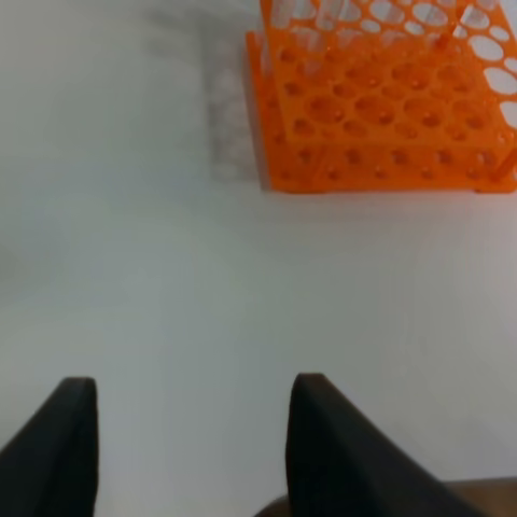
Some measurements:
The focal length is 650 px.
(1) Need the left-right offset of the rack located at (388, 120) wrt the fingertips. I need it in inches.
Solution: right by 5.9
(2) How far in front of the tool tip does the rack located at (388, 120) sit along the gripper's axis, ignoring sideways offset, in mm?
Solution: 374
